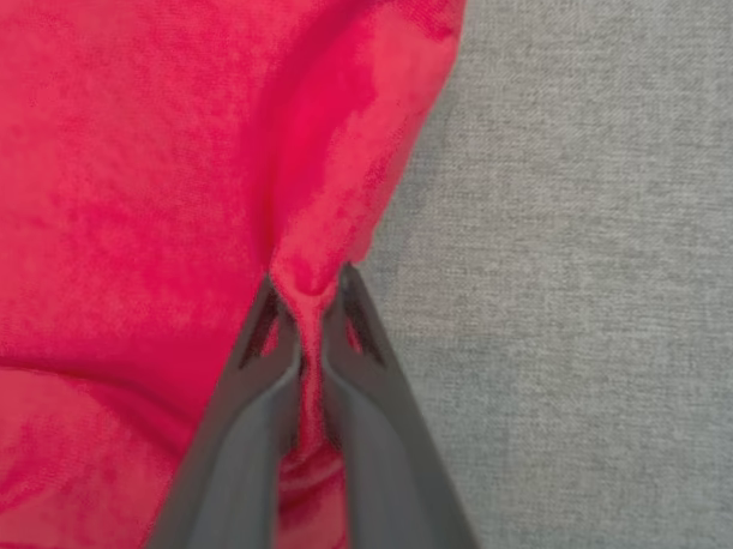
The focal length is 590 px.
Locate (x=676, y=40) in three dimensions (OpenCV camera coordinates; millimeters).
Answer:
(81, -62, 162)

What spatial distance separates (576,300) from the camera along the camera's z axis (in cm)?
16.4

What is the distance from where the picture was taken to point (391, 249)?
16.4 centimetres

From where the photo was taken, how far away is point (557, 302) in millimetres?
164

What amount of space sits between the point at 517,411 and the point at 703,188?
7.5 centimetres

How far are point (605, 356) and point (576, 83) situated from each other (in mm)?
72

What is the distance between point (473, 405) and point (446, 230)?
4.7cm

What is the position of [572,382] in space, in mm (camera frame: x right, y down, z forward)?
(53, 28, 166)

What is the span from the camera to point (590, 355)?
0.542 ft

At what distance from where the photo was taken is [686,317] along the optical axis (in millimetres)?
165

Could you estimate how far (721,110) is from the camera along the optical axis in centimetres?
16.2

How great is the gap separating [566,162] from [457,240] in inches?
1.38

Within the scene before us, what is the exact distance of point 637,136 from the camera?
0.533ft

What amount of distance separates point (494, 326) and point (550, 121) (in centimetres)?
5.6

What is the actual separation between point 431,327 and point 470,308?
12mm

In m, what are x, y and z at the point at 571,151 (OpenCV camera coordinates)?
(0.054, -0.033, 0.163)

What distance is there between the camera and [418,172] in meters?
0.163

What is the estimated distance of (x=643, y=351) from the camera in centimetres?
16.5
